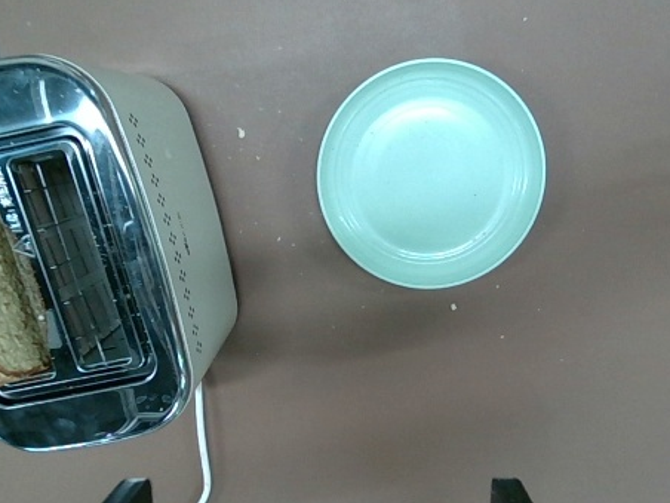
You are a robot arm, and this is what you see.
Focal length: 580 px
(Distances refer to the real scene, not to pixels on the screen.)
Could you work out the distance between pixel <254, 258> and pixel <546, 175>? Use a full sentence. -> A string stretched from pixel <254, 258> to pixel <546, 175> would measure 278 mm.
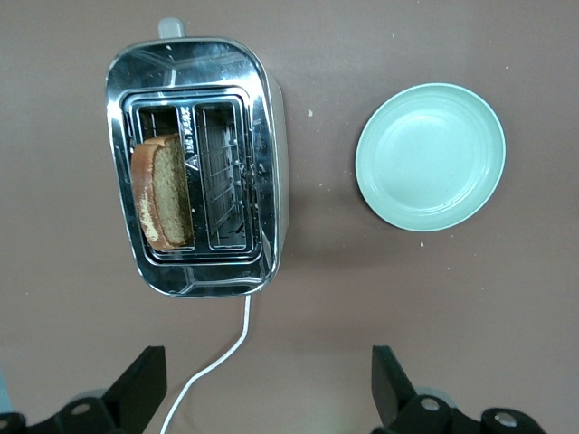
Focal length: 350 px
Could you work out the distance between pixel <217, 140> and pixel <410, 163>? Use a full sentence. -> A string stretched from pixel <217, 140> to pixel <410, 163> would measure 277 mm.
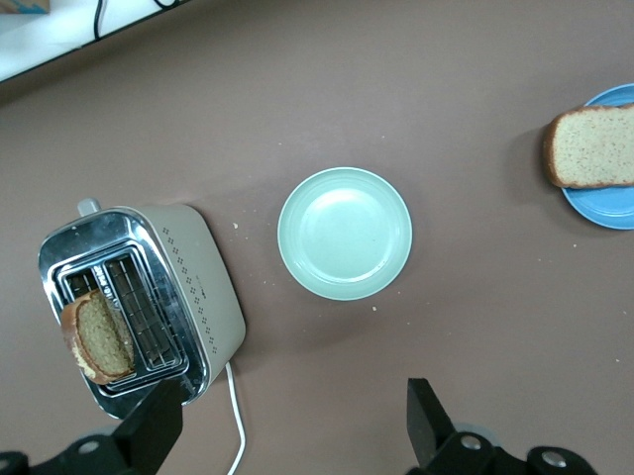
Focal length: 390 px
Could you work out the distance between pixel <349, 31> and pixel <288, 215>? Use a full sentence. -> A string stretched from pixel <349, 31> to pixel <288, 215> would measure 285 mm.
